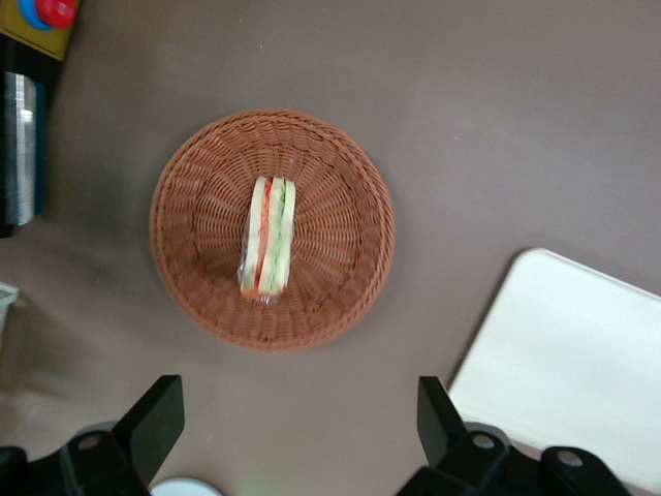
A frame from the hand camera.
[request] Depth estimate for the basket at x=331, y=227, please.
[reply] 51.8 centimetres.
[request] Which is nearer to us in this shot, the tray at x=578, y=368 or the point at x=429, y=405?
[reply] The point at x=429, y=405.
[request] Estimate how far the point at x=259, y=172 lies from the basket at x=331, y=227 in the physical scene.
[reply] 11.5 centimetres.
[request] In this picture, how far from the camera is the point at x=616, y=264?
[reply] 53.6 centimetres.
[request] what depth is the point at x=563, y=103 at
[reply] 49.9 centimetres.
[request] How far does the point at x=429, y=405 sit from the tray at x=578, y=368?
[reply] 55.1 centimetres.
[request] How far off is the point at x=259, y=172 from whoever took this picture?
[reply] 50.8 centimetres.
